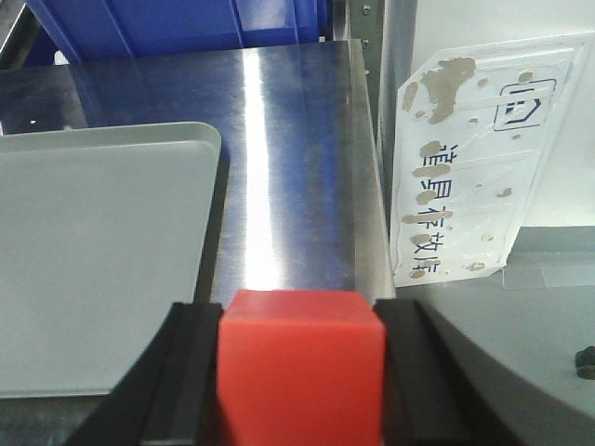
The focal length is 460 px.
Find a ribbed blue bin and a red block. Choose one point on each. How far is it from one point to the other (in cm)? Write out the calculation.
Ribbed blue bin: pixel (91, 30), depth ~ 53.7 cm
Red block: pixel (300, 366), depth ~ 9.1 cm
Difference across the image ~ 33.7 cm
Depth difference = 53.7 - 9.1 = 44.6 cm
Distance = sqrt(difference across the image**2 + depth difference**2) = sqrt(33.7**2 + 44.6**2) = 55.9 cm
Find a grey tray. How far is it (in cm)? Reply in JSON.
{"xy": [104, 206], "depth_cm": 38.2}
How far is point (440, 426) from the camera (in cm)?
7.7
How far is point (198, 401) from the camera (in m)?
0.080
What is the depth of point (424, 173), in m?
0.904
